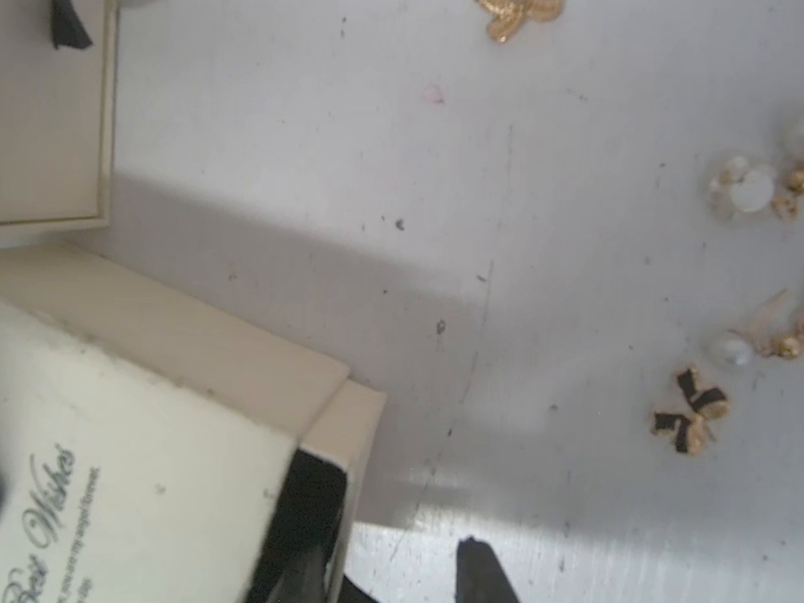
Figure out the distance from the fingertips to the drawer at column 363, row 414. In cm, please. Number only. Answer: 2.5
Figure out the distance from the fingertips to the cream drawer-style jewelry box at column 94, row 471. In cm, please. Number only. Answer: 5.1
